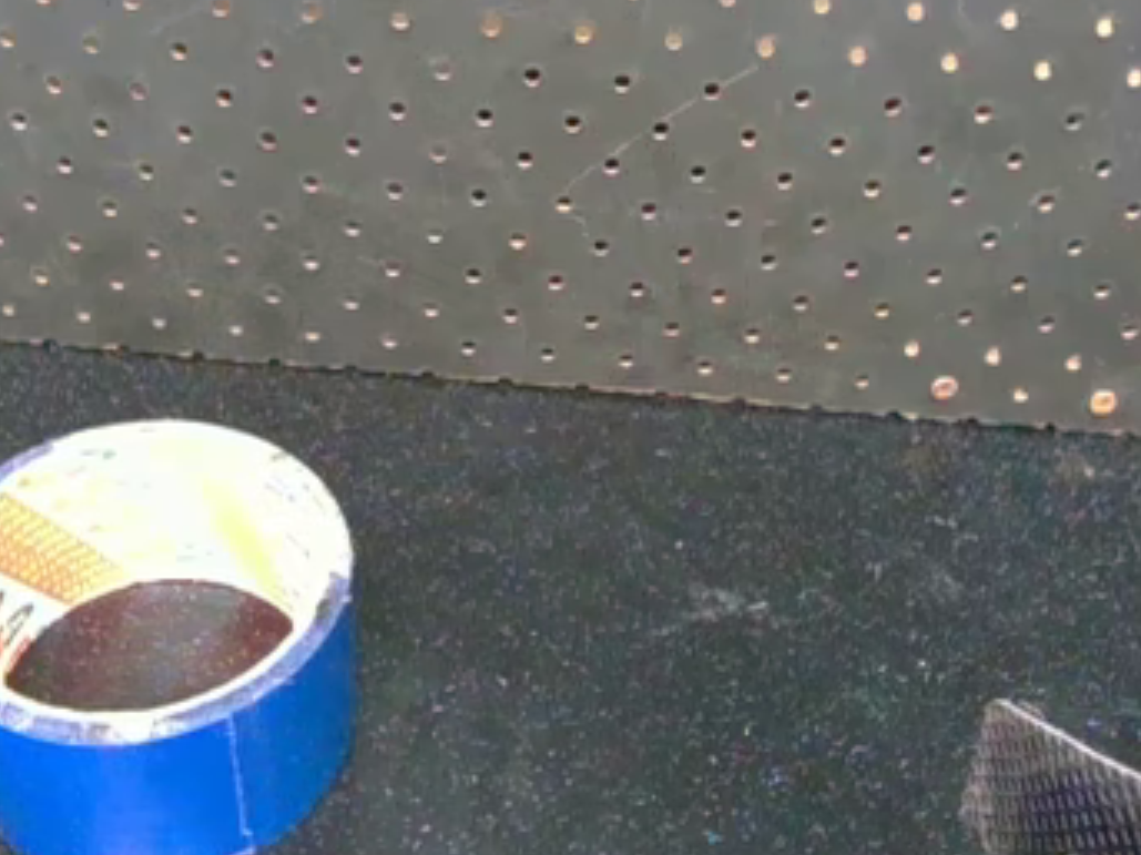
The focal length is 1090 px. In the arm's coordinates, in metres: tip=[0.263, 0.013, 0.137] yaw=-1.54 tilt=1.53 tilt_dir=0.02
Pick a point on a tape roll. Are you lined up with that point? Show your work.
Tape roll: at (131, 796)
Spot straight below the gripper: below the image
Offset right in the image ≈ -0.063 m
Offset up in the image ≈ 0.055 m
Image right, in the arm's axes = (cos(yaw), sin(yaw)) = (cos(-1.54), sin(-1.54)) = (0.031, -1.000)
Image up, in the arm's axes = (-sin(yaw), cos(yaw)) = (1.000, 0.031)
Move = offset right × image right + offset up × image up = -0.063 × (0.031, -1.000) + 0.055 × (1.000, 0.031) = (0.053, 0.065) m
Target = tip + move = (0.263, 0.013) + (0.053, 0.065) = (0.316, 0.078) m
Length of the move = √(0.053² + 0.065²) = 0.084 m
Lined up (within 0.02 m)? 0.084 ≥ 0.02, so no
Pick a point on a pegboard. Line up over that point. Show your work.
Pegboard: at (849, 94)
Spot straight below the gripper: below the image
Offset right in the image ≈ 0.094 m
Offset up in the image ≈ 0.238 m
Image right, in the arm's axes = (cos(yaw), sin(yaw)) = (cos(-1.54), sin(-1.54)) = (0.031, -1.000)
Image up, in the arm's axes = (-sin(yaw), cos(yaw)) = (1.000, 0.031)
Move = offset right × image right + offset up × image up = 0.094 × (0.031, -1.000) + 0.238 × (1.000, 0.031) = (0.241, -0.087) m
Target = tip + move = (0.263, 0.013) + (0.241, -0.087) = (0.504, -0.074) m
Length of the move = √(0.241² + (-0.087)²) = 0.256 m
Lined up to begin with (within 0.02 m)? 0.256 ≥ 0.02, so no
